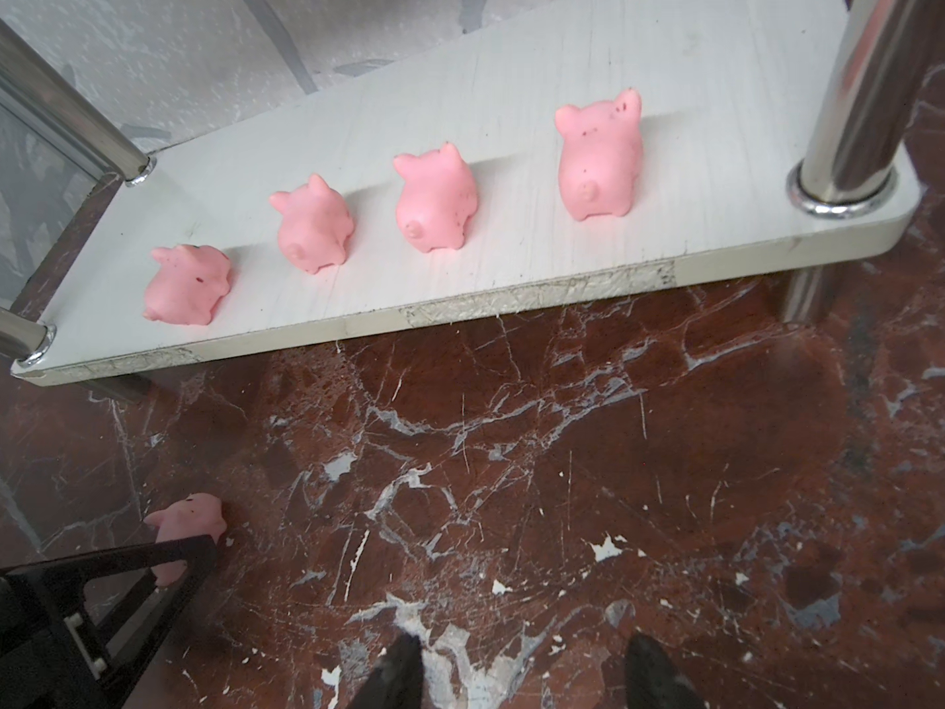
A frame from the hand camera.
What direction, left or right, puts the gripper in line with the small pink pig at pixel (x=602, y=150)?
right
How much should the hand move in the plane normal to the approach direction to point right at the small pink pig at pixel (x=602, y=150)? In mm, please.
right 33 / up 90
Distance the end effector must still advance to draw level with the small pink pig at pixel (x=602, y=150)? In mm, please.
121
